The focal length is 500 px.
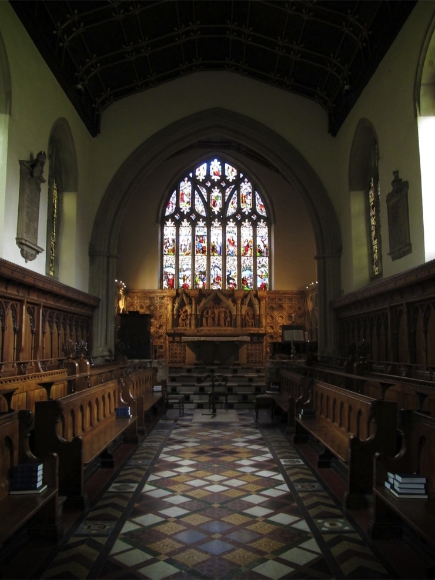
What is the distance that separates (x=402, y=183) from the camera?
9180mm

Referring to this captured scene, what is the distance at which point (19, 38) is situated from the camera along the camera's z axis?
866cm

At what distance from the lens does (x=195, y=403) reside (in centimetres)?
1193

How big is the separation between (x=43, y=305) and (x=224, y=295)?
8.78m

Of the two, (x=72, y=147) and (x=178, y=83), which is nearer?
(x=72, y=147)

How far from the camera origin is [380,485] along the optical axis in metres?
3.59

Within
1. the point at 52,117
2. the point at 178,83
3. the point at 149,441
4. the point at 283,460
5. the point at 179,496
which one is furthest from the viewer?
the point at 178,83

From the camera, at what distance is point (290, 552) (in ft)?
11.3

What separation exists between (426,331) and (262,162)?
12187 mm

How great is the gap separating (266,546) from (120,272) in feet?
51.2

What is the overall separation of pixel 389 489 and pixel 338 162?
11798 millimetres

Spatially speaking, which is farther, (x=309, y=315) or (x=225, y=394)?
(x=309, y=315)

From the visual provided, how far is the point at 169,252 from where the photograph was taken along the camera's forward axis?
752 inches

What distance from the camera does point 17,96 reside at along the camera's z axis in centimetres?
862

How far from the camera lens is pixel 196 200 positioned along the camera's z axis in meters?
19.5

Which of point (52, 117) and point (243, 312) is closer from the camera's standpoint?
point (52, 117)

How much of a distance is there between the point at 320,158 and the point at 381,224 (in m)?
4.18

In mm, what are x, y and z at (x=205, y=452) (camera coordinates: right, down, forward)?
(-165, 2229, 6832)

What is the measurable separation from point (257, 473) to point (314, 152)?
10548 mm

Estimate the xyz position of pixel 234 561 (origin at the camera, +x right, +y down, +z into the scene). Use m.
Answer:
(0.11, 1.80, 3.30)

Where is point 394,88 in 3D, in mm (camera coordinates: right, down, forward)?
(3415, -3885, 9617)

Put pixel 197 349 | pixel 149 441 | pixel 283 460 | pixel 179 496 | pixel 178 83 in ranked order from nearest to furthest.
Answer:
pixel 179 496
pixel 283 460
pixel 149 441
pixel 178 83
pixel 197 349

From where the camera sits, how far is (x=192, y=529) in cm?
391
